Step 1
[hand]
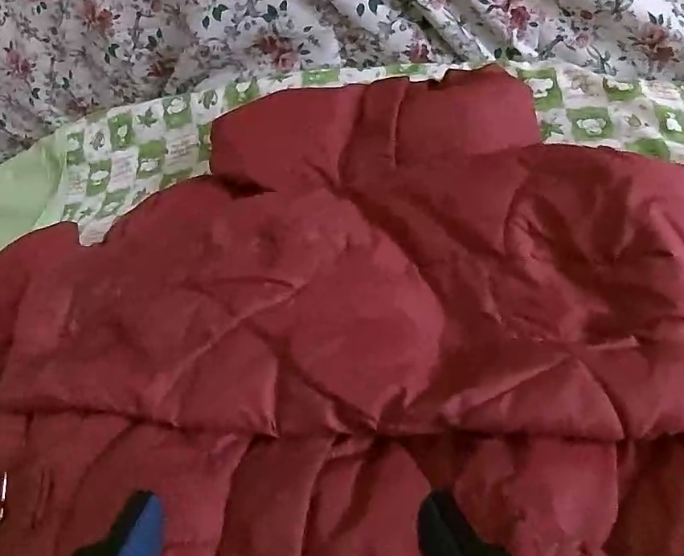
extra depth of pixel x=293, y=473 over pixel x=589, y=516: 47 millimeters
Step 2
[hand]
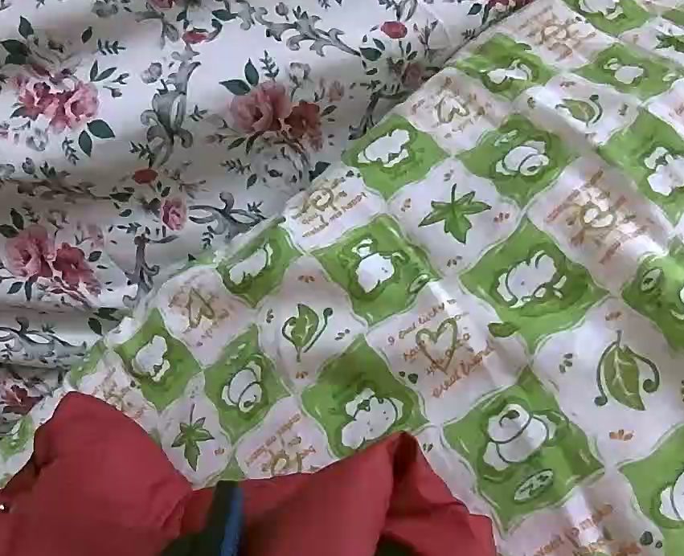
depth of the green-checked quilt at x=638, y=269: 149 millimeters
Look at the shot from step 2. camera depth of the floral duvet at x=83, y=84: 209 millimeters
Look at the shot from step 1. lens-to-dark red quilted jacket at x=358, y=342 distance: 216 millimeters
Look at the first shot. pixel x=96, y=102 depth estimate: 533 millimeters
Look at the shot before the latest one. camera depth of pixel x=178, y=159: 498 millimeters
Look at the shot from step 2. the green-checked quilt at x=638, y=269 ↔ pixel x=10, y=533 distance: 231 millimeters
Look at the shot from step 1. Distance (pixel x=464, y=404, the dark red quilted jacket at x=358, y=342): 56 millimeters
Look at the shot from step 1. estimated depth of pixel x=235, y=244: 268 millimeters
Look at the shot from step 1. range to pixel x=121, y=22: 447 millimeters
